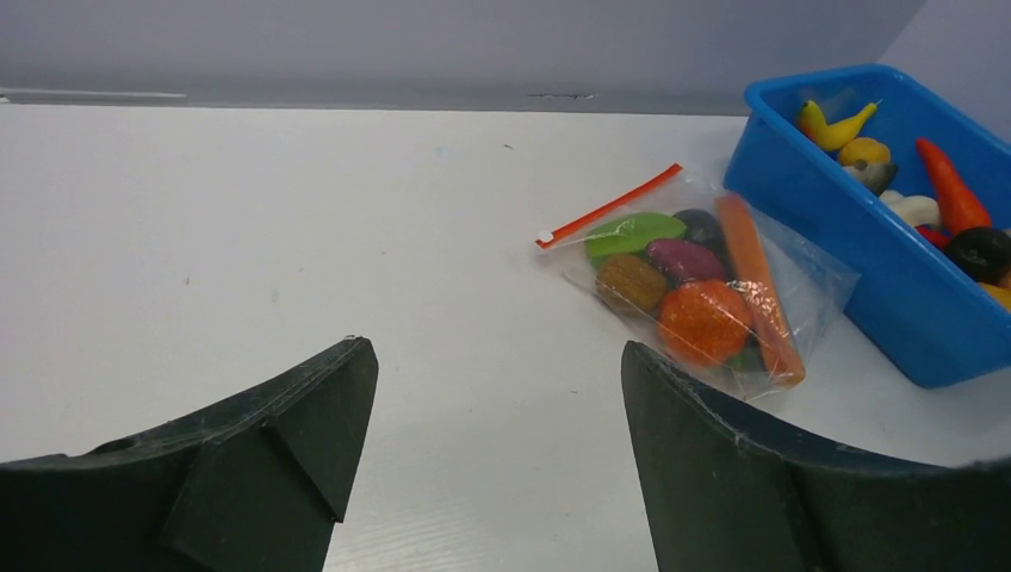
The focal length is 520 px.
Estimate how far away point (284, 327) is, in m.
0.43
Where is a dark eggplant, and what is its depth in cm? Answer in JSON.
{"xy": [978, 249], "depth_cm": 57.0}
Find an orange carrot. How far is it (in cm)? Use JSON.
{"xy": [781, 356], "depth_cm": 42.6}
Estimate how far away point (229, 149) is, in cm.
53.5
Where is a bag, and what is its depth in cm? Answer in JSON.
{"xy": [727, 292], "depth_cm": 45.6}
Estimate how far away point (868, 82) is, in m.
0.69
